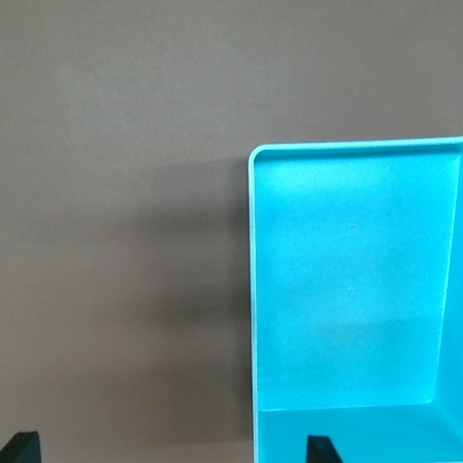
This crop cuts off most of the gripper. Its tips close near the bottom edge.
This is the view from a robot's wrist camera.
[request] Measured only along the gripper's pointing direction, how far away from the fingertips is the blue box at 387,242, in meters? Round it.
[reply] Still 0.33 m.
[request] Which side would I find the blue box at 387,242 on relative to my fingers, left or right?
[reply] Right, I think.
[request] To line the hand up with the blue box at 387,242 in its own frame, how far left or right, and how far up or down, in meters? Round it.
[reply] Go 0.21 m to the right and 0.06 m up.
